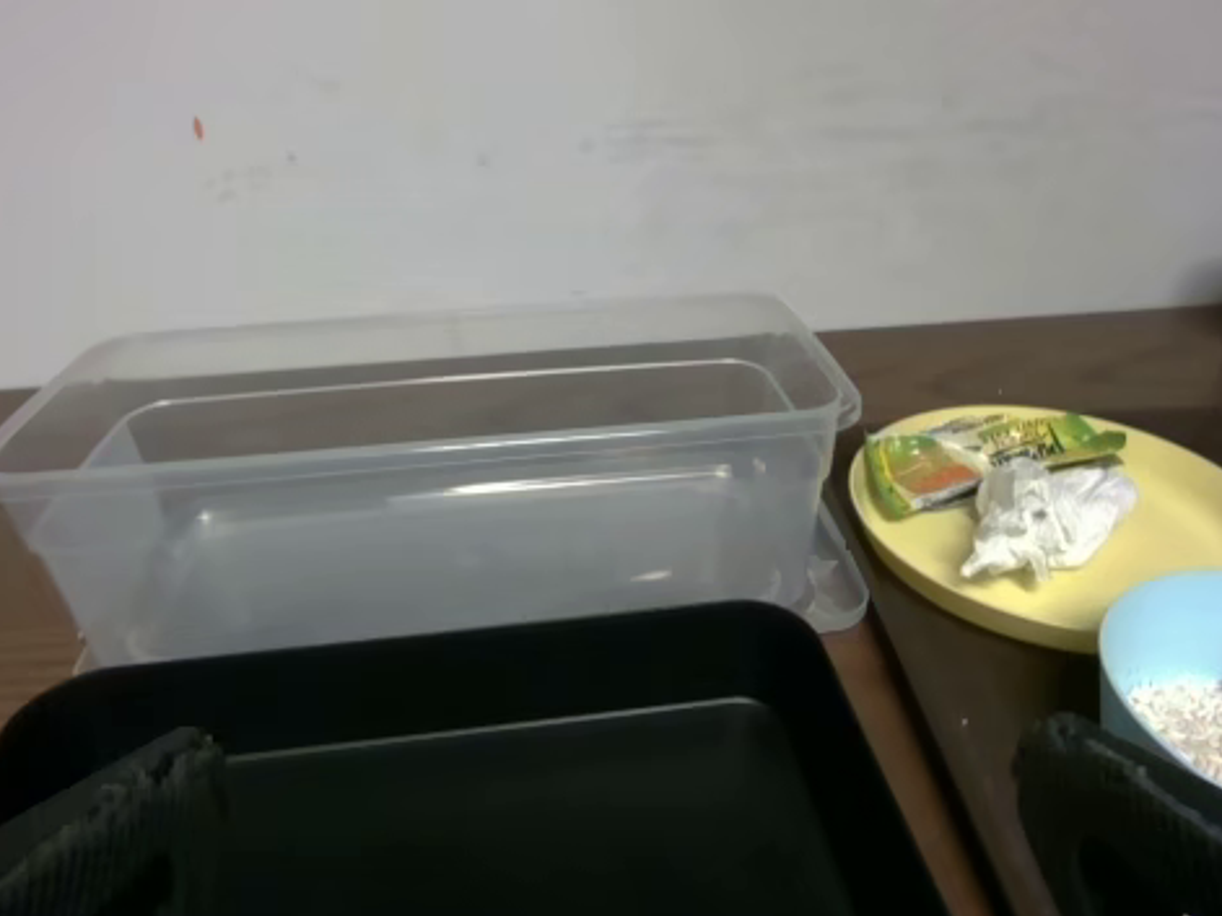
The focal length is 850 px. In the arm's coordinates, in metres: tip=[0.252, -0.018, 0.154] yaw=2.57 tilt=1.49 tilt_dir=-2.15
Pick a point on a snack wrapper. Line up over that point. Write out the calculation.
Snack wrapper: at (930, 465)
Where the gripper would land: below the picture
Error right in the picture ≈ 0.159 m
Error up in the picture ≈ 0.301 m
Picture right, in the arm's axes = (cos(yaw), sin(yaw)) = (cos(2.57), sin(2.57)) = (-0.841, 0.541)
Picture up, in the arm's axes = (-sin(yaw), cos(yaw)) = (-0.541, -0.841)
Move = error right × picture right + error up × picture up = 0.159 × (-0.841, 0.541) + 0.301 × (-0.541, -0.841) = (-0.297, -0.167) m
Goal = tip + move = (0.252, -0.018) + (-0.297, -0.167) = (-0.045, -0.185) m
Distance to move = √((-0.297)² + (-0.167)²) = 0.341 m
Lined up before moving (within 0.02 m)? 0.341 ≥ 0.02, so no
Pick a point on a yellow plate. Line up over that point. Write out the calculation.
Yellow plate: at (1199, 522)
Where the gripper would land: below the picture
Error right in the picture ≈ 0.276 m
Error up in the picture ≈ 0.262 m
Picture right, in the arm's axes = (cos(yaw), sin(yaw)) = (cos(2.57), sin(2.57)) = (-0.841, 0.541)
Picture up, in the arm's axes = (-sin(yaw), cos(yaw)) = (-0.541, -0.841)
Move = error right × picture right + error up × picture up = 0.276 × (-0.841, 0.541) + 0.262 × (-0.541, -0.841) = (-0.374, -0.071) m
Goal = tip + move = (0.252, -0.018) + (-0.374, -0.071) = (-0.122, -0.089) m
Distance to move = √((-0.374)² + (-0.071)²) = 0.381 m
Lined up before moving (within 0.02 m)? 0.381 ≥ 0.02, so no
